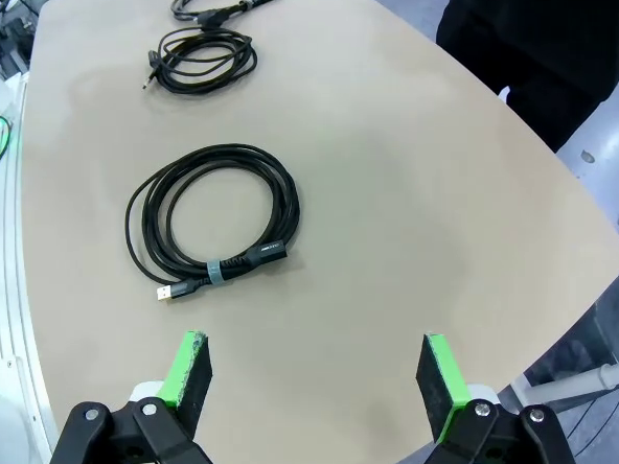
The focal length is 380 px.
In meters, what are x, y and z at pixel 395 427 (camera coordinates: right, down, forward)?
(0.067, 0.150, 0.259)

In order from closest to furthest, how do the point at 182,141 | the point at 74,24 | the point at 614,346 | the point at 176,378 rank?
the point at 176,378 → the point at 182,141 → the point at 74,24 → the point at 614,346

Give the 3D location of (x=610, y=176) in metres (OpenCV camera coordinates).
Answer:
(1.466, -0.275, 1.412)

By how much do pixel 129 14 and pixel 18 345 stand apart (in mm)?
617

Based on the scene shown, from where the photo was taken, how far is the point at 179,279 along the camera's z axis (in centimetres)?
32.4

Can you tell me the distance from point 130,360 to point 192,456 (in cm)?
26.2

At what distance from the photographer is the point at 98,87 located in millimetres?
472

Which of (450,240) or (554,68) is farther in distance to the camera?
(554,68)

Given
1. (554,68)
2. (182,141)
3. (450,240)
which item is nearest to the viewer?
(450,240)

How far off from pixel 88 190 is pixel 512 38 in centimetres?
66.3

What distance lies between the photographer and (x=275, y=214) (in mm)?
344

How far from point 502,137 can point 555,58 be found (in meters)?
0.26

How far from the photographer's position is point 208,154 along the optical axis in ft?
1.23

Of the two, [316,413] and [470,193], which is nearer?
[316,413]

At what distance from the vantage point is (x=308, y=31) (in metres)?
0.49

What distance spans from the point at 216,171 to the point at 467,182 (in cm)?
25.8

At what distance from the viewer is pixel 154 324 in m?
0.31

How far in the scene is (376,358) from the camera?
286 mm

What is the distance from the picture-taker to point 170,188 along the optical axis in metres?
0.37

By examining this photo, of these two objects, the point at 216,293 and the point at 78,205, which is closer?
the point at 216,293

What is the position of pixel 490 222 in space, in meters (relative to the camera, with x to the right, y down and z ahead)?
(0.176, -0.010, 0.338)

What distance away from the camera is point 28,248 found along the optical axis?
13.73 inches

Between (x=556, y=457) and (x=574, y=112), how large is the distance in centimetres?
67.6
